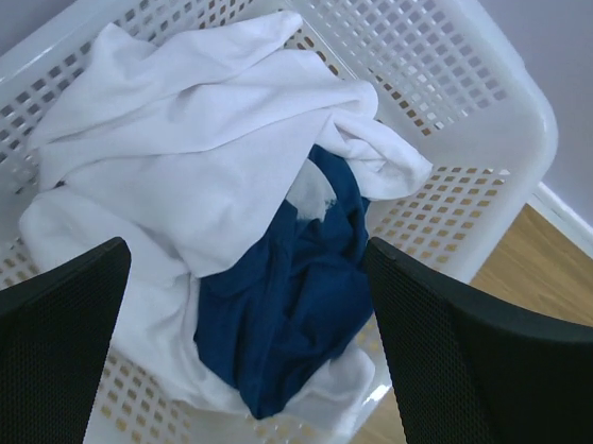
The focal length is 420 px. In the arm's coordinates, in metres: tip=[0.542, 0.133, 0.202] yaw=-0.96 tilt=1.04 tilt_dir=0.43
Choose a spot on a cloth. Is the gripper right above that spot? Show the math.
Cloth: pixel (286, 310)
Where the gripper would land: (201, 248)
Error right in the picture ≈ 0.056 m
Error up in the picture ≈ -0.039 m
Picture right, in the arm's axes = (cos(yaw), sin(yaw)) = (cos(-0.96), sin(-0.96)) = (0.574, -0.819)
Picture up, in the arm's axes = (-sin(yaw), cos(yaw)) = (0.819, 0.574)
Move = error right · picture right + error up · picture up = 0.056 · (0.574, -0.819) + (-0.039) · (0.819, 0.574) = (0.000, -0.068) m
Target = tip + move = (0.542, 0.133) + (0.000, -0.068) = (0.542, 0.065) m
Distance to move = √(0.000² + (-0.068)²) = 0.068 m
Lined up (within 0.02 m)? 0.068 ≥ 0.02, so no
